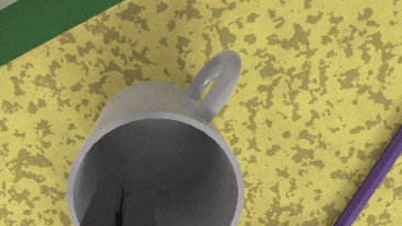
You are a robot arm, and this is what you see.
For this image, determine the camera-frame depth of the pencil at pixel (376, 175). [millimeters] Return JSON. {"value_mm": 258}
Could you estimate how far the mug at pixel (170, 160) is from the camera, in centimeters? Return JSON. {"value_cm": 23.7}
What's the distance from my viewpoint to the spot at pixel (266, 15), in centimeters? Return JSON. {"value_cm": 22.4}
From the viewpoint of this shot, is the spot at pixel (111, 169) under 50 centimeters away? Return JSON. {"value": true}
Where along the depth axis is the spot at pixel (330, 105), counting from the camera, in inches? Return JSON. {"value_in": 9.8}
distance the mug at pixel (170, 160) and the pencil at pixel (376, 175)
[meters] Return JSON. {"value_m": 0.147}
